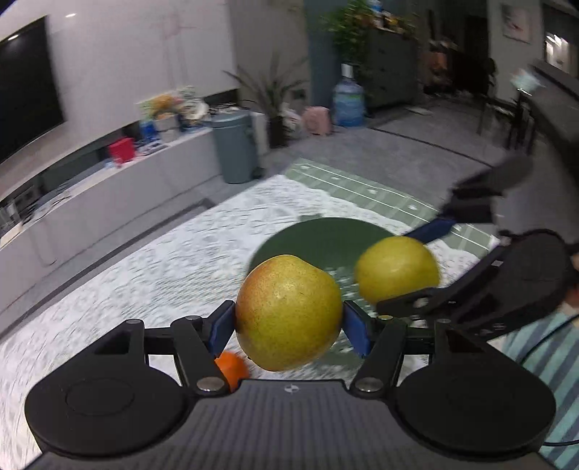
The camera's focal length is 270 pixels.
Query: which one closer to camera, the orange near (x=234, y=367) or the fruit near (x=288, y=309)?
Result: fruit
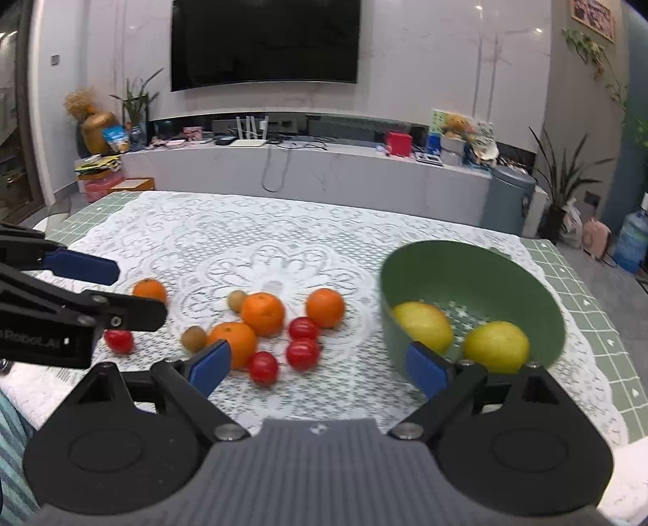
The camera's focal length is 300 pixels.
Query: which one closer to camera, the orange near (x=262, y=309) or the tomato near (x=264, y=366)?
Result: tomato
